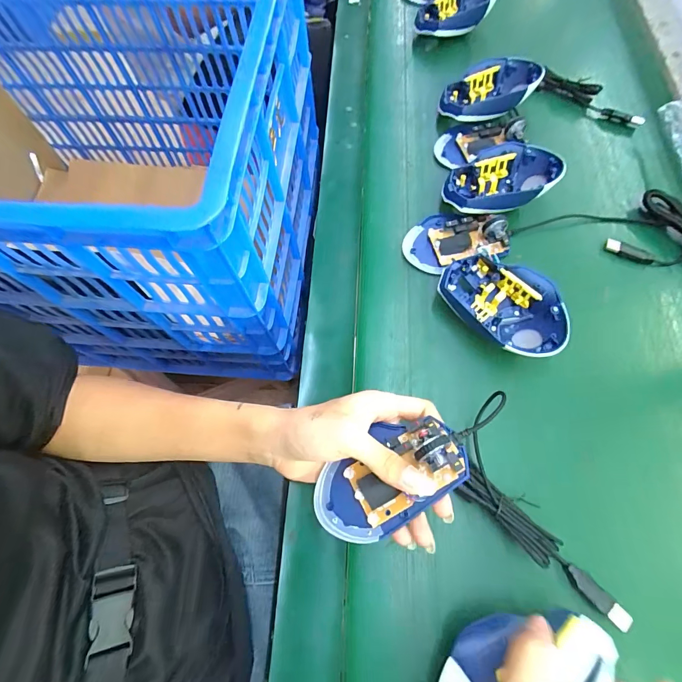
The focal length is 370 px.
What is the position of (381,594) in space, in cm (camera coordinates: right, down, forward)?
(3.6, 22.6, 32.9)

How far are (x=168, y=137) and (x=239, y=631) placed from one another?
2.623 feet

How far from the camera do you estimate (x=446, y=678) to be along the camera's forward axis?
0.245m

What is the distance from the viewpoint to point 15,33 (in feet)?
1.849

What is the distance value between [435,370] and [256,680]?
32.0 cm

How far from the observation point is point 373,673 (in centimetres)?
31.1

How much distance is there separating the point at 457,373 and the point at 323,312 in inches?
5.70

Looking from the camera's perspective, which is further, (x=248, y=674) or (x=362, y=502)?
(x=248, y=674)

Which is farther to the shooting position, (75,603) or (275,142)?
(275,142)

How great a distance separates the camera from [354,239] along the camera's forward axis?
0.409 metres

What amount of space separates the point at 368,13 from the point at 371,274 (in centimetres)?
47.2

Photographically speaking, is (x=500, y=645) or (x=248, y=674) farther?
(x=248, y=674)

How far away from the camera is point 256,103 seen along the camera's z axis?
343 mm

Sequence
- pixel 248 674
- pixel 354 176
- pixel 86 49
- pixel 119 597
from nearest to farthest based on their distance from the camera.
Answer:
pixel 119 597 < pixel 248 674 < pixel 354 176 < pixel 86 49

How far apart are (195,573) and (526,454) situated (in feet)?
1.414

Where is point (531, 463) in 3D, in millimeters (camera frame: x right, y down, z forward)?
(263, 169, 510)

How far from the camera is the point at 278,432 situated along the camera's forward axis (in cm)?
27.3

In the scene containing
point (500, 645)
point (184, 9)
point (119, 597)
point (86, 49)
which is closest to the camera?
point (500, 645)

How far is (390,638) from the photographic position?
1.039ft

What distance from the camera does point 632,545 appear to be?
1.427 feet

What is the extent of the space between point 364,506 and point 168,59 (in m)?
0.713

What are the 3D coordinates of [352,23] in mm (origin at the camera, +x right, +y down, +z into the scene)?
(17, -494, 573)

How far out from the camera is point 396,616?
12.62 inches
